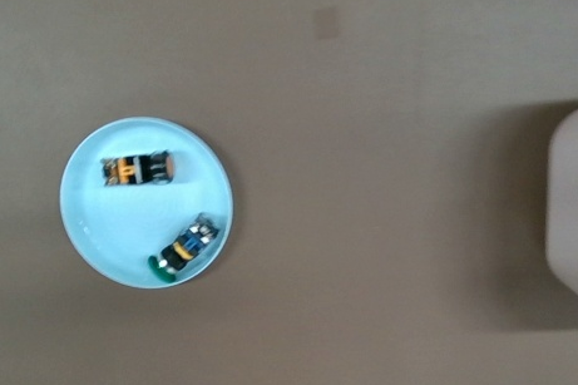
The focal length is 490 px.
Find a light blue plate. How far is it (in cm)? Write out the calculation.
Pixel: (118, 226)
Edges: (60, 203), (232, 203)
Span in pixels = 232 - 60 = 172 px
True span ≈ 18.6 cm
Distance from the camera = focal length × true span / span in pixels = 490 × 18.6 / 172 = 53.0 cm
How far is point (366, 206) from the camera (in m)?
0.531
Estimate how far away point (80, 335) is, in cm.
57.4
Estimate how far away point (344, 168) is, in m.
0.523
